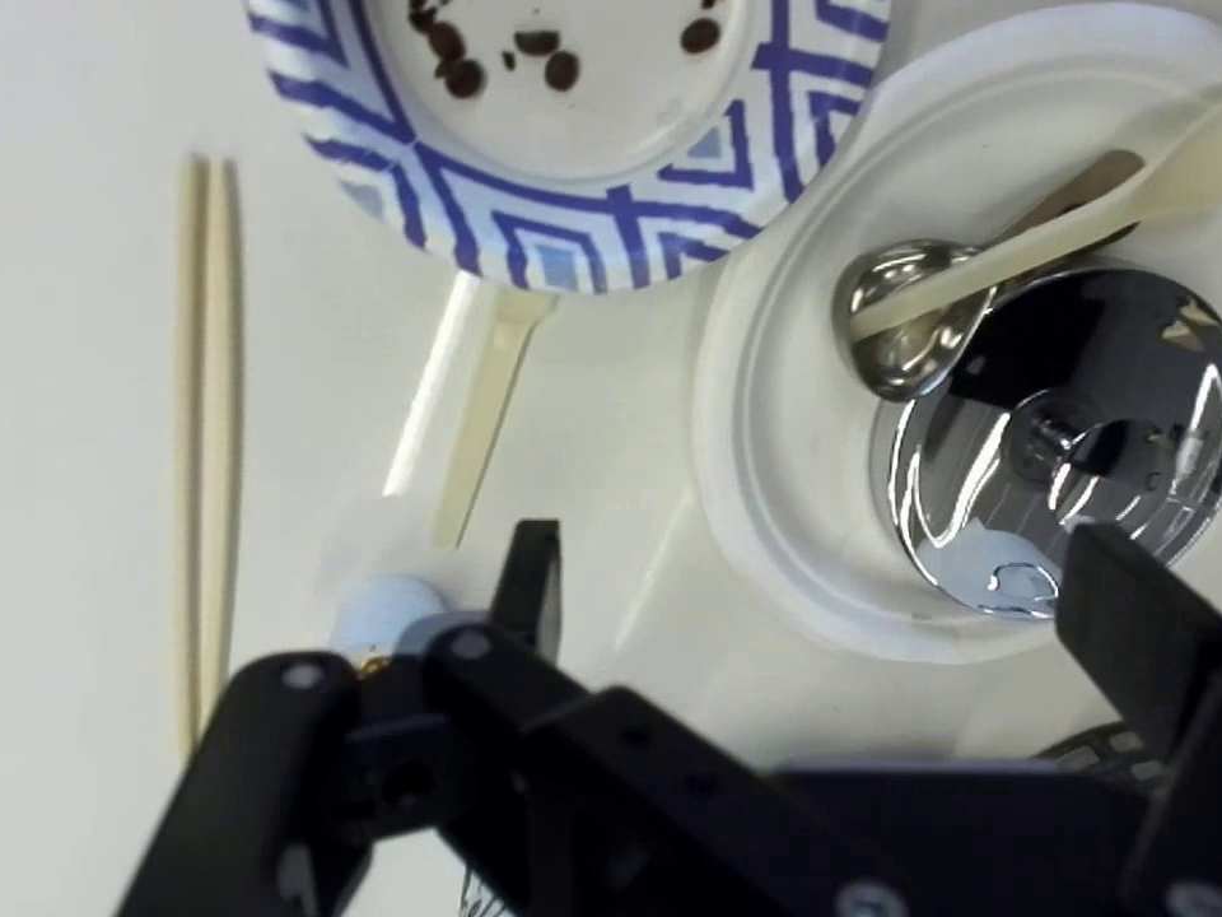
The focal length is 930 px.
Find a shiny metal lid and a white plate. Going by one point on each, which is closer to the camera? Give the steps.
Shiny metal lid: at (1081, 428), depth ~ 30.1 cm
White plate: at (1008, 106), depth ~ 26.4 cm
Comparison: 26.4 < 30.1
Closer to the camera: white plate
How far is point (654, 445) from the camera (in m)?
0.303
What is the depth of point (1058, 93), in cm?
26.4
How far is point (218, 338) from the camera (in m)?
0.263
